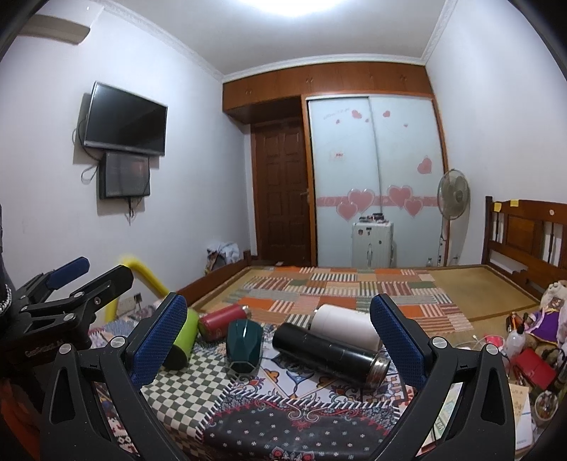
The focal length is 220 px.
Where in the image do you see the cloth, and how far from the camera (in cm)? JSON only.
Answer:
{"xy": [269, 401], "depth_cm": 25.8}

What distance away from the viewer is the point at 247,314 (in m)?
0.490

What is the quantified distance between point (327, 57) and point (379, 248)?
2171 millimetres

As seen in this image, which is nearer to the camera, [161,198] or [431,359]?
[431,359]

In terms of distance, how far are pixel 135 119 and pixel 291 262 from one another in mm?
2547

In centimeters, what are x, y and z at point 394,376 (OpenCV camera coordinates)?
(19.5, 23.4, 26.9)

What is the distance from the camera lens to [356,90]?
6.180 ft

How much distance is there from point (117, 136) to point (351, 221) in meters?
2.183

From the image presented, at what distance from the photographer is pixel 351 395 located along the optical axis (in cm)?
25.3

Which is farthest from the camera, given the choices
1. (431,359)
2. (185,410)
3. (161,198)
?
(161,198)

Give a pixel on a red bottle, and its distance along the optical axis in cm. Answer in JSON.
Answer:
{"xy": [222, 321], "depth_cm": 44.1}

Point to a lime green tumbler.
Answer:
(184, 335)

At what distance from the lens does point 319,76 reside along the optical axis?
1.970m

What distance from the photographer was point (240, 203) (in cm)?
290.4

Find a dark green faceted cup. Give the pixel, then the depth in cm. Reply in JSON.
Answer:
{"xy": [245, 346], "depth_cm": 33.2}

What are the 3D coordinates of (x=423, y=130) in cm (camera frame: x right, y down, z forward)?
(156.0, -111.8, 175.6)

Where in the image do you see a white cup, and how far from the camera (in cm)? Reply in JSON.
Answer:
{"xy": [346, 321], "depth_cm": 35.2}

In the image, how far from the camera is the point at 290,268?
5.158ft

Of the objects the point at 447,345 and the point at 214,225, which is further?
the point at 214,225

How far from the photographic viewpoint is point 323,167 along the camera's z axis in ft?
7.208

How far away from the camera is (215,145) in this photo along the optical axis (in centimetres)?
230.1

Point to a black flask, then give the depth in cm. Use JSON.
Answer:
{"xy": [330, 351], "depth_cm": 29.8}

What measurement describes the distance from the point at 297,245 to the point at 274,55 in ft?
8.056
